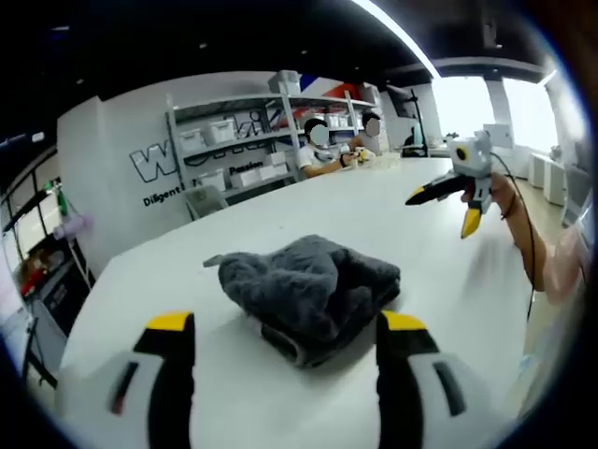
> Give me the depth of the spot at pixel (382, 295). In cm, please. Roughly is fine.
19 cm.
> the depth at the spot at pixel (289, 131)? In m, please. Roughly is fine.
2.39 m.
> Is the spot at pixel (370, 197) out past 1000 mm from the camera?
No.
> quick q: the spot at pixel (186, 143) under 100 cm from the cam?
No.
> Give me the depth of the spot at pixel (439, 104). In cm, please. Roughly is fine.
340 cm.
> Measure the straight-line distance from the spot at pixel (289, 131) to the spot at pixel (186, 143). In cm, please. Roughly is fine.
132 cm.
